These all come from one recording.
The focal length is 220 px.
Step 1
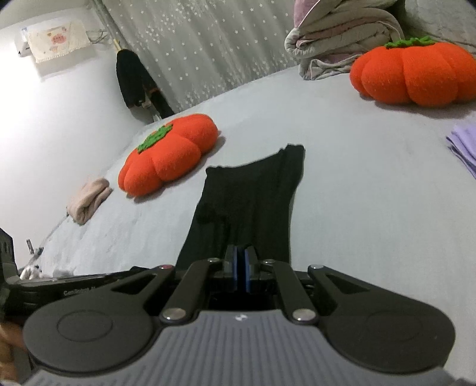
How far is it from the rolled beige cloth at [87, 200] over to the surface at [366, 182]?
About 937 millimeters
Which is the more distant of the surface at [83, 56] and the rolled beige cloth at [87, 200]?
The surface at [83, 56]
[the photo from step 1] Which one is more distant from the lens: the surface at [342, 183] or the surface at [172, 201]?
The surface at [172, 201]
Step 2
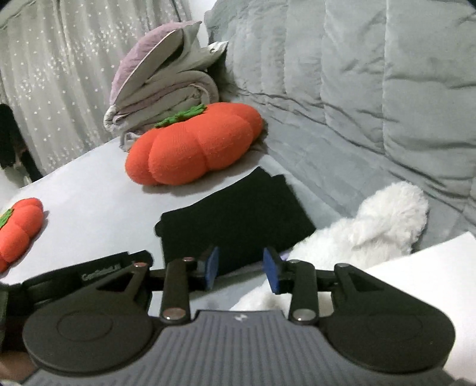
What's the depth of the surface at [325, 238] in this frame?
About 192 millimeters
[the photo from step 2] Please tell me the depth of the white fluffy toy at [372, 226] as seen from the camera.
About 167 millimeters
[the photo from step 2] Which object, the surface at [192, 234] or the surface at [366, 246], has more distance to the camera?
The surface at [192, 234]
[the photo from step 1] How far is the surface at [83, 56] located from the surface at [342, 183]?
About 2894 millimeters
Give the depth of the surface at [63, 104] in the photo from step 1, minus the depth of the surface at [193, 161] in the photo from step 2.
1078 millimeters
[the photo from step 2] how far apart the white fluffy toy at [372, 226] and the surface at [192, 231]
About 221 millimeters
